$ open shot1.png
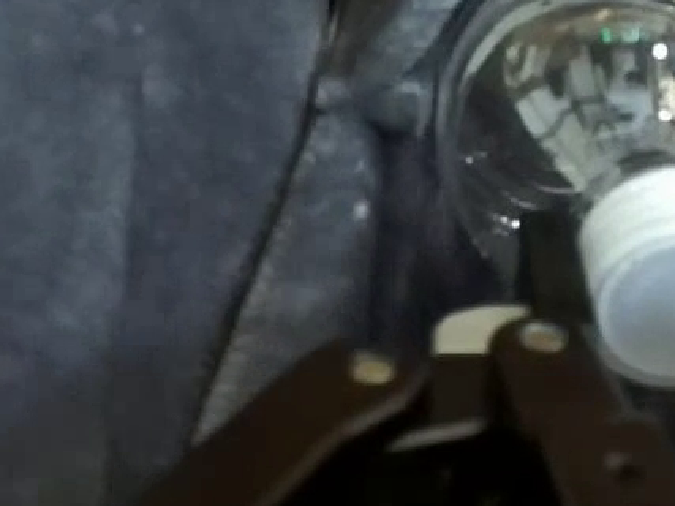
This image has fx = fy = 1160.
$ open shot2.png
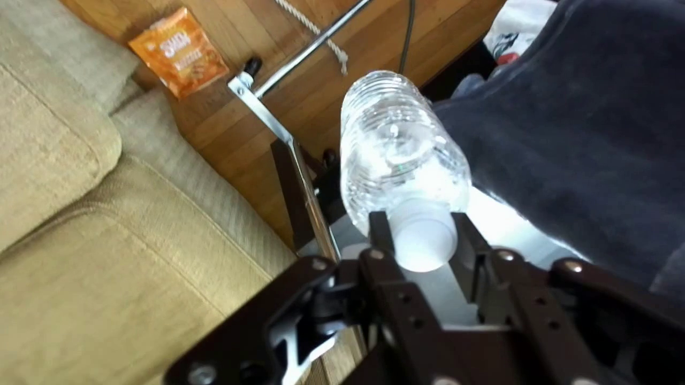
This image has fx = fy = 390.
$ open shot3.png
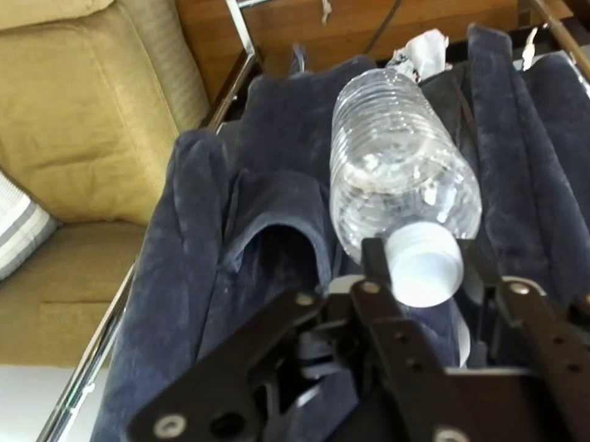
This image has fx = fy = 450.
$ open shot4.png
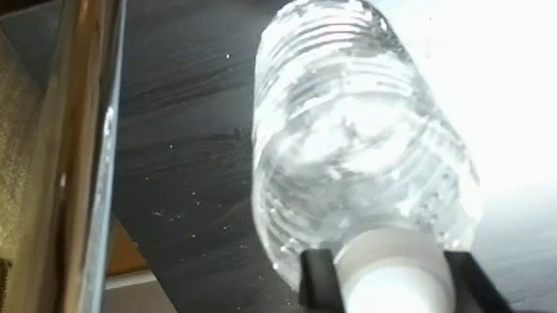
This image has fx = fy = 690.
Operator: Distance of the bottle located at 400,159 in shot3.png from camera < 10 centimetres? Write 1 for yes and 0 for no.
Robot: 0
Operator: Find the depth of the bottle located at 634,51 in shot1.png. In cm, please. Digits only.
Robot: 17.1
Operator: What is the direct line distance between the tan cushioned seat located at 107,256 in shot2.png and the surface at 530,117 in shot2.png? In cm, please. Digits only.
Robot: 53.2
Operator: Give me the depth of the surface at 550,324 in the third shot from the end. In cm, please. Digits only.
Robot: 8.8
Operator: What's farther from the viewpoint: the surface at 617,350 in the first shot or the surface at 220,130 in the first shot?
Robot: surface at 220,130 in the first shot
